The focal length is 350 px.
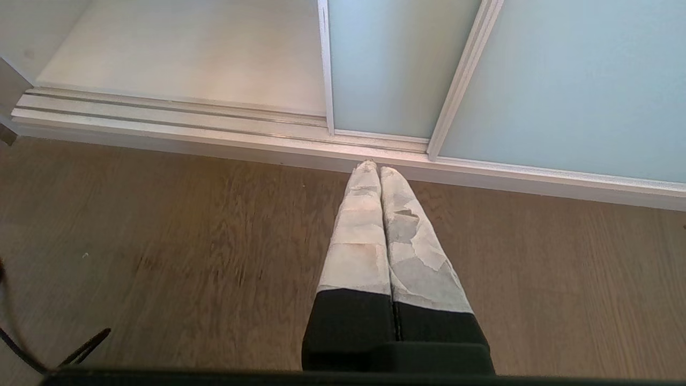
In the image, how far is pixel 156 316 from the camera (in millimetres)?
671

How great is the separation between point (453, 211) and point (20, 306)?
3.014ft

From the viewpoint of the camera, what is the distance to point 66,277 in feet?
2.296

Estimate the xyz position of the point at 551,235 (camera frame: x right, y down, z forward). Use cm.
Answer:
(46.9, 9.4, 77.4)

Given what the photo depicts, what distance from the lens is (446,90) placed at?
0.611m

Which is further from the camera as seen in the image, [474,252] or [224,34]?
[224,34]

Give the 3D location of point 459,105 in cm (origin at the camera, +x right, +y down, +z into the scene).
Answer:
(19.6, -15.1, 58.9)

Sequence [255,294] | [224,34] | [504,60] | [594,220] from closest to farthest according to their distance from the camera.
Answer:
[504,60]
[255,294]
[594,220]
[224,34]

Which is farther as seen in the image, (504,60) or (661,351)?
(661,351)

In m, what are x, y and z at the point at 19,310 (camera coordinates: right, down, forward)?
(-0.644, 0.232, 0.670)

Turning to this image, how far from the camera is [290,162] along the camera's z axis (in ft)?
2.686

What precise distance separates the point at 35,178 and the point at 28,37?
33.2cm

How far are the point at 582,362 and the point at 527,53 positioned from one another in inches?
23.20

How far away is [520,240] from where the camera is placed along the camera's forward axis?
2.504ft

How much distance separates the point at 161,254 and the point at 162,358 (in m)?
0.207

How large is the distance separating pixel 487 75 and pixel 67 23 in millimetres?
1044

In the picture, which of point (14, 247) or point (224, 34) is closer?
point (14, 247)

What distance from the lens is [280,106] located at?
804 mm

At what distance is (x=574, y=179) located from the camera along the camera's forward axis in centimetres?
73.5

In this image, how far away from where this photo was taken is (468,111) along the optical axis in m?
0.597

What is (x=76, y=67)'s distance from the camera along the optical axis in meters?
0.845

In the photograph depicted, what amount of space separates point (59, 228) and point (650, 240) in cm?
133.6

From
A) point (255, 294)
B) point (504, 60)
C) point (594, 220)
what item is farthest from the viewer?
point (594, 220)
